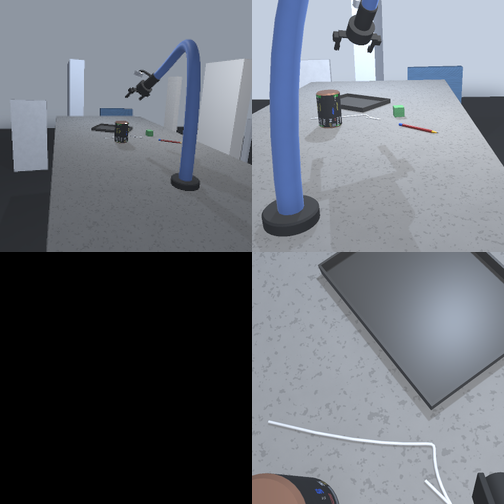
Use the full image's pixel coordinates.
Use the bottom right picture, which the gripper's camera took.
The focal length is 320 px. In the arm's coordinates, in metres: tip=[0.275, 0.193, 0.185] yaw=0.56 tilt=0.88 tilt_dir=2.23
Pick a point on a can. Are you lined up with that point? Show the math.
Can: pixel (281, 503)
Spot straight below the gripper: (394, 486)
Offset right in the image ≈ -0.078 m
Offset up in the image ≈ -0.011 m
Image right, in the arm's axes = (cos(yaw), sin(yaw)) = (cos(0.56), sin(0.56)) = (0.847, 0.531)
Image up, in the arm's axes = (-sin(yaw), cos(yaw)) = (-0.531, 0.847)
Move = offset right × image right + offset up × image up = -0.078 × (0.847, 0.531) + (-0.011) × (-0.531, 0.847) = (-0.060, -0.051) m
Target = tip + move = (0.275, 0.193) + (-0.060, -0.051) = (0.215, 0.142) m
Length of the move = √((-0.060)² + (-0.051)²) = 0.079 m
Lined up (within 0.02 m)? 0.079 ≥ 0.02, so no
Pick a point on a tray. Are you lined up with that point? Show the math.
Tray: pixel (437, 312)
Spot straight below the gripper: (394, 486)
Offset right in the image ≈ 0.058 m
Offset up in the image ≈ 0.206 m
Image right, in the arm's axes = (cos(yaw), sin(yaw)) = (cos(0.56), sin(0.56)) = (0.847, 0.531)
Image up, in the arm's axes = (-sin(yaw), cos(yaw)) = (-0.531, 0.847)
Move = offset right × image right + offset up × image up = 0.058 × (0.847, 0.531) + 0.206 × (-0.531, 0.847) = (-0.060, 0.205) m
Target = tip + move = (0.275, 0.193) + (-0.060, 0.205) = (0.215, 0.398) m
Length of the move = √((-0.060)² + 0.205²) = 0.214 m
Lined up (within 0.02 m)? 0.214 ≥ 0.02, so no
